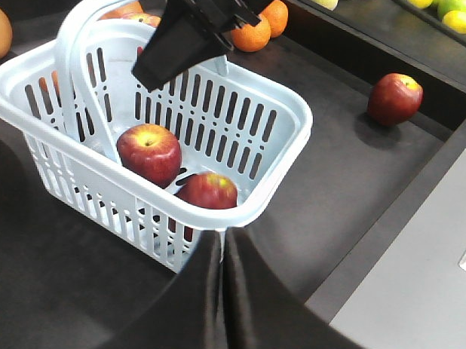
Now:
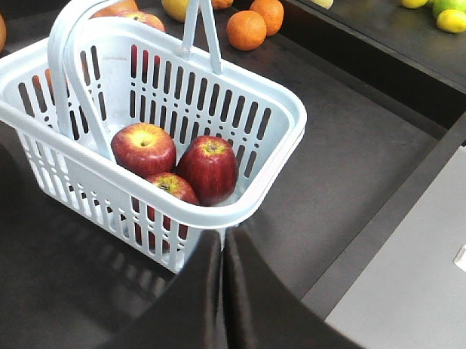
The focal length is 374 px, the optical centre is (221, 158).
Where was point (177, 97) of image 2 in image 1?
[183, 99]
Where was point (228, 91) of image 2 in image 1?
[233, 93]
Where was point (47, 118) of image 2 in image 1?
[53, 120]
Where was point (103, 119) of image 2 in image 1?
[109, 121]
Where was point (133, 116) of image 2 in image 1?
[138, 118]
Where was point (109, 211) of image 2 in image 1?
[114, 213]
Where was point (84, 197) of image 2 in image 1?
[89, 198]
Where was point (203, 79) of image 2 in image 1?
[209, 81]
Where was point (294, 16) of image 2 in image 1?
[298, 18]
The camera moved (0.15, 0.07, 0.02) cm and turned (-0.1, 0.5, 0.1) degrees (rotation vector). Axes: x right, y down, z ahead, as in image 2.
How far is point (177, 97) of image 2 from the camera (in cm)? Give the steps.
Same point in image 1: (183, 99)
Lens distortion: small
Without the rotation = (183, 99) rotated by (0.1, -0.5, -0.1) degrees = (180, 98)
Parallax in x = 180 - 177 = 3 px, too small to triangulate
Depth ~ 49.6 cm
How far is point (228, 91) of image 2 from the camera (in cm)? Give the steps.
Same point in image 1: (233, 93)
Lens distortion: small
Without the rotation = (233, 93) rotated by (0.1, -0.5, -0.1) degrees = (230, 92)
Parallax in x = 230 - 228 = 2 px, too small to triangulate
Depth ~ 41.3 cm
